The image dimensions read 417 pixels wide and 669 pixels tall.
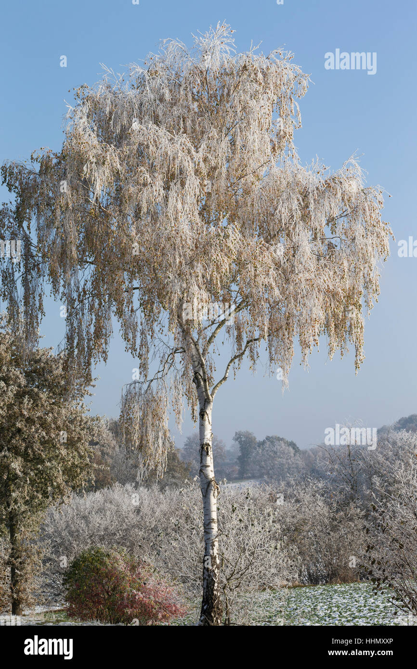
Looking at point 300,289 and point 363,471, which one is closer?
point 300,289

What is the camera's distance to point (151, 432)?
8492 mm

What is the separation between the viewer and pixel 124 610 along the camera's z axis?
378 inches

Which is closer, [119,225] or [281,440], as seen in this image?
[119,225]

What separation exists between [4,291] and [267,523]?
613 cm

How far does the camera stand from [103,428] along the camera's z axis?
564 inches

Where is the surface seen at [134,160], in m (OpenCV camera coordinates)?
(-1.18, -2.76, 8.55)

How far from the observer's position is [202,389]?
8867mm

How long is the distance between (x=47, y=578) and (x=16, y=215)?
39.6ft

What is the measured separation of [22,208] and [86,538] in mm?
13090

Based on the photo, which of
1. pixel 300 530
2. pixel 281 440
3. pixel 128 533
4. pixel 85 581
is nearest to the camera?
pixel 85 581

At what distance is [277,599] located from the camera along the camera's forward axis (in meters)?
10.9

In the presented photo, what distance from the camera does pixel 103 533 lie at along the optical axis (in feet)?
61.0

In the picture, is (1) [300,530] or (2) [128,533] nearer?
(1) [300,530]

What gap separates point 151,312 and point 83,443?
22.5 feet

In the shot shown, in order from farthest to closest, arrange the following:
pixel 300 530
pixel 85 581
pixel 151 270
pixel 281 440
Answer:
pixel 281 440 → pixel 300 530 → pixel 85 581 → pixel 151 270

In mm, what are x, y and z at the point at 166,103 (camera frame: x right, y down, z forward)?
(-719, -3988, 9289)

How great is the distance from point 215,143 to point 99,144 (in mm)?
1912

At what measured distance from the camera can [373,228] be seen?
8.97 m

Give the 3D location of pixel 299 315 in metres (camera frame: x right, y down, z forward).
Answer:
(1.42, -0.30, 8.39)

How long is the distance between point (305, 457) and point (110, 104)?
49.2 meters

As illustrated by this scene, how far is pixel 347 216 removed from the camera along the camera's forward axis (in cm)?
915

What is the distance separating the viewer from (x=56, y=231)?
8.49 m
